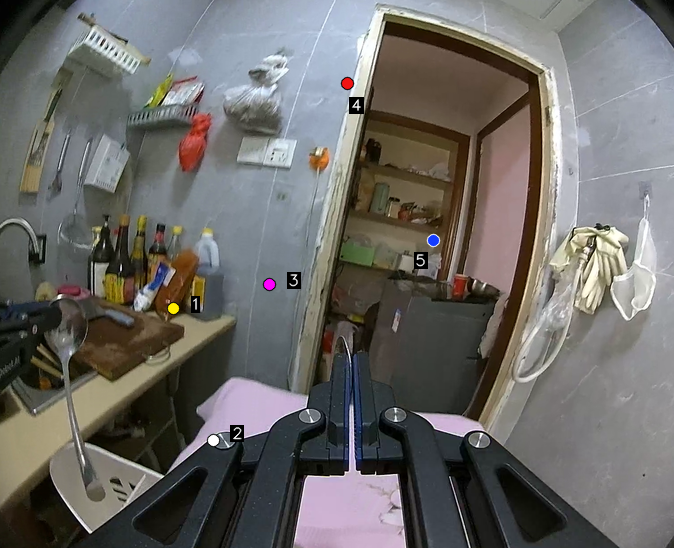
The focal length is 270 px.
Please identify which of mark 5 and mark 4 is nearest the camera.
Mark 4.
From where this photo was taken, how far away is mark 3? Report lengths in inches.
30.6 inches.
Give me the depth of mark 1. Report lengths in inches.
25.5 inches.
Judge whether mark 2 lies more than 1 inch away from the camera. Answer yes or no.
Yes.
